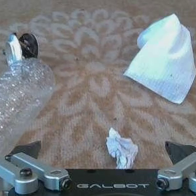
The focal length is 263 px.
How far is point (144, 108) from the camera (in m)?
0.334
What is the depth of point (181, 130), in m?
0.306
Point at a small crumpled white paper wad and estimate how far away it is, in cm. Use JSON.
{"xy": [121, 148], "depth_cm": 27.0}
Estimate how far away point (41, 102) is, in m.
0.313
